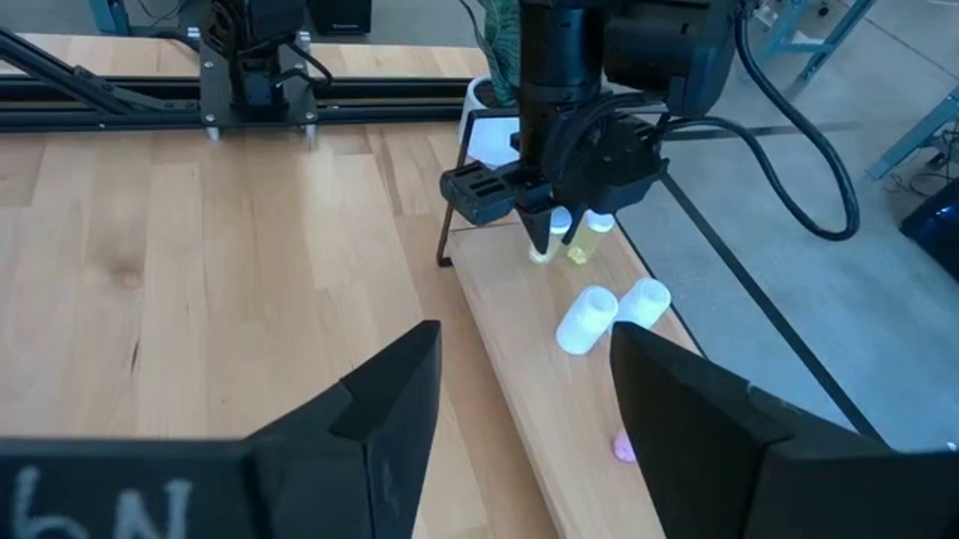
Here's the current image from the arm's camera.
In the camera's view, shifting the gripper which way, left or right, would narrow the sideways gap to the white cap at <604, 225>?
right
If the gripper moves right in the camera's view, relative to the yellowish bottle at <577, 252> is it heading toward it or away from it?
toward it
